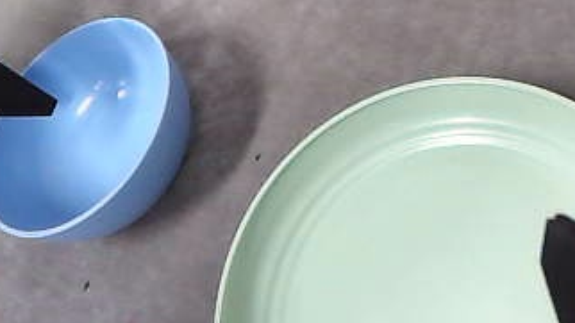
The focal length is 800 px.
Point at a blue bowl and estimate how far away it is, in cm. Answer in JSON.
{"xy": [79, 172], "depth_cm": 48.4}
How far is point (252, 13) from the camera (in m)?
0.50
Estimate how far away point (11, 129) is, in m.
0.48
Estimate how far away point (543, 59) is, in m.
0.38
